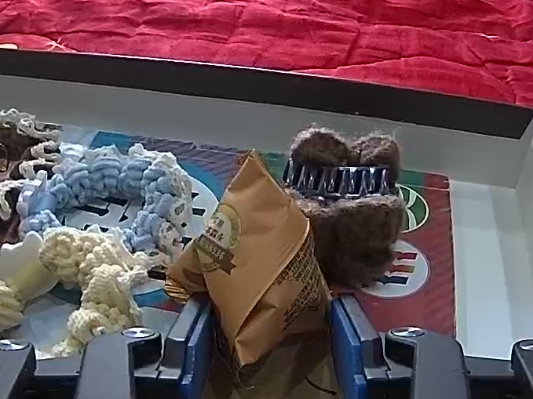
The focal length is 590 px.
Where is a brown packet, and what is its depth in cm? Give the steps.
Location: (253, 260)
Edges: (216, 310), (307, 221)
Span in pixels = sqrt((307 - 216)^2 + (310 - 221)^2) = 127 px
Real span: about 2.9 cm
Depth = focal length * real span / span in pixels = 590 * 2.9 / 127 = 13.5 cm
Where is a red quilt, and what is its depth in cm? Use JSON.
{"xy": [358, 23], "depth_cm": 40.7}
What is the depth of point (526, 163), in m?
0.23
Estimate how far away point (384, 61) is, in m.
0.35
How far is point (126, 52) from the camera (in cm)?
35.8
